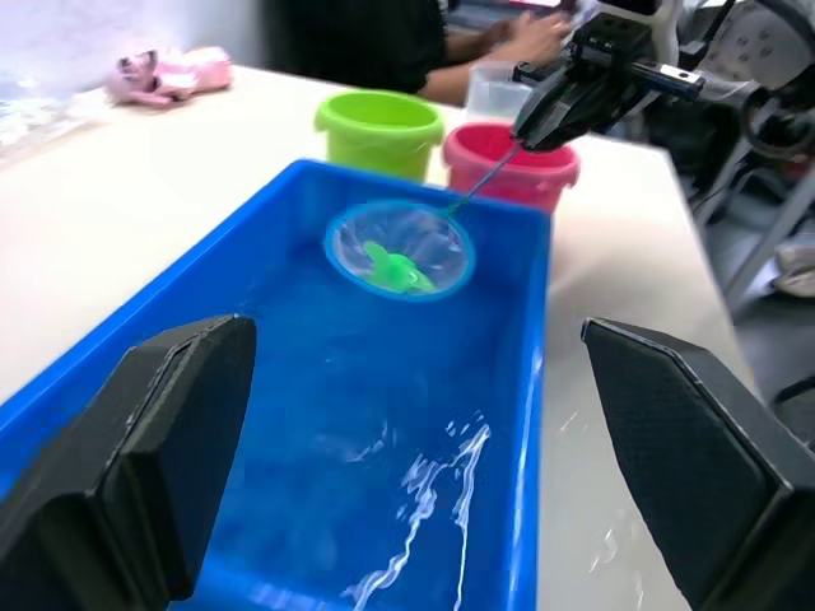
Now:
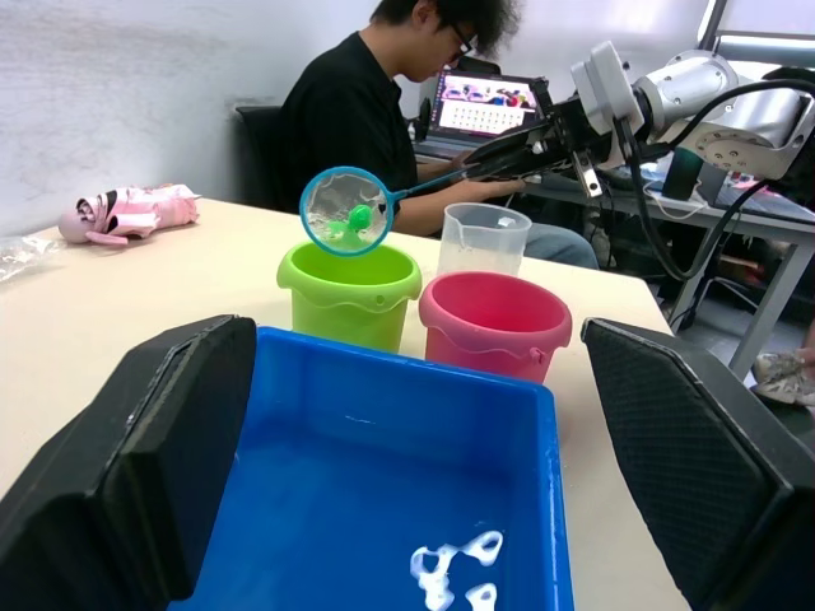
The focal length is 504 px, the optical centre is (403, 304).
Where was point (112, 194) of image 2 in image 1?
[154, 53]
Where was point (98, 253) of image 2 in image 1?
[143, 113]
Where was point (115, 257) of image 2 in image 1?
[158, 117]
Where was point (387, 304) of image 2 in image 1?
[413, 146]
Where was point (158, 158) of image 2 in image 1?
[188, 21]
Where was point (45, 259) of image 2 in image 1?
[95, 115]
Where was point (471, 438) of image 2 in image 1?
[482, 256]
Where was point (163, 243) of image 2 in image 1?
[202, 105]
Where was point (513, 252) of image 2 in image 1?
hidden
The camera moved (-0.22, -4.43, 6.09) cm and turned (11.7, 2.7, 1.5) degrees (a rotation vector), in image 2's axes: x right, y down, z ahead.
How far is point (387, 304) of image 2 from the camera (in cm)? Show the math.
Match in image 1: (413, 146)
Lens distortion: small
Corrected for the turn = (413, 146) rotated by (-11.7, -2.7, -1.5) degrees = (387, 254)
Parallax in y = 254 − 304 = -50 px
Pixels from centre = 254 − 304 = -50 px
Depth = (focal length × move down − pixels from centre × move ahead) ÷ parallax = (504 × (-4.43) − (-50) × 6.09) ÷ (-50) = (-2232.72 − (-304.5)) ÷ (-50) = -1928.22 ÷ (-50) = 38.6 cm
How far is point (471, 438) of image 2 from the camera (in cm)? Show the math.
Match in image 1: (482, 256)
Lens distortion: small
Corrected for the turn = (482, 256) rotated by (-11.7, -2.7, -1.5) degrees = (458, 358)
Parallax in y = 358 − 438 = -80 px
Pixels from centre = 358 − 304 = 54 px
Depth = (focal length × move down − pixels from centre × move ahead) ÷ parallax = (504 × (-4.43) − 54 × 6.09) ÷ (-80) = (-2232.72 − 328.86) ÷ (-80) = -2561.58 ÷ (-80) = 32.0 cm
